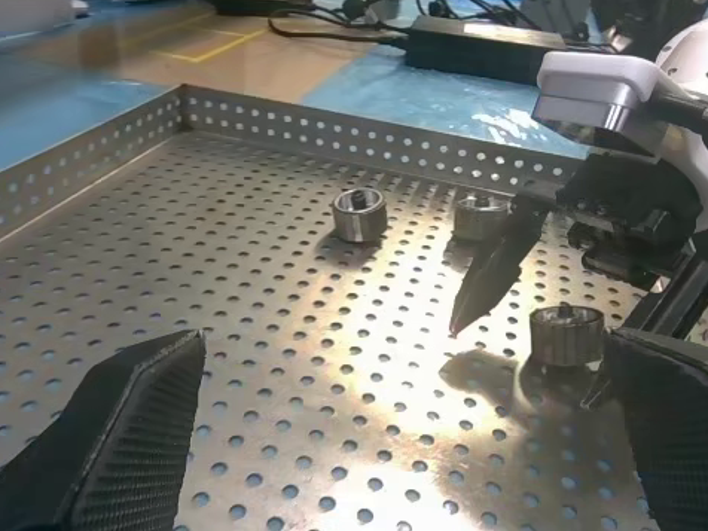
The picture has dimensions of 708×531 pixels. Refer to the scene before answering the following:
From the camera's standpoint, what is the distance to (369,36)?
92.0 cm

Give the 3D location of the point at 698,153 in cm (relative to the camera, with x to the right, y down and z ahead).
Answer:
(13.6, -4.4, 23.6)

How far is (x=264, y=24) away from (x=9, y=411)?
2.657ft

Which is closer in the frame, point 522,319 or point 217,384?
point 217,384

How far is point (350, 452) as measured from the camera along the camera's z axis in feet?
0.762

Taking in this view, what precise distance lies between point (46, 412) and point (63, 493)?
204 millimetres

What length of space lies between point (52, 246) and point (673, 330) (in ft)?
1.086

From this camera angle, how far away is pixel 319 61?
2.452 feet

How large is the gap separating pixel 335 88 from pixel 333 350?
43.4 centimetres

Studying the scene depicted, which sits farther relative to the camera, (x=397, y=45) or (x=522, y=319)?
(x=397, y=45)

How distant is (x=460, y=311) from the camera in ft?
0.980

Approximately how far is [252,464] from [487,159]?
0.331 metres

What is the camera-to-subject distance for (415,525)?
8.15 inches

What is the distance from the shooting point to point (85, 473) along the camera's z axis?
60 millimetres

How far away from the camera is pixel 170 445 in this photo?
0.083 metres

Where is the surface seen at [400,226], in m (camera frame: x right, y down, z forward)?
(0.031, -0.026, 0.402)

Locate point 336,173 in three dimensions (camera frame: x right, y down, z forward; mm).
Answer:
(-14, -74, 473)

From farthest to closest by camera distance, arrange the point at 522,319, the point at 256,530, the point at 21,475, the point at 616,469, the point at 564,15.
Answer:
1. the point at 564,15
2. the point at 522,319
3. the point at 616,469
4. the point at 256,530
5. the point at 21,475

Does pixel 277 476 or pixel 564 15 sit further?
pixel 564 15

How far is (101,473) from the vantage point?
0.206 ft

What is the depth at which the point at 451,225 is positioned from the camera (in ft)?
1.351

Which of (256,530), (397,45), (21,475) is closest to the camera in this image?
(21,475)

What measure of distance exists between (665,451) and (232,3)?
1.007 meters
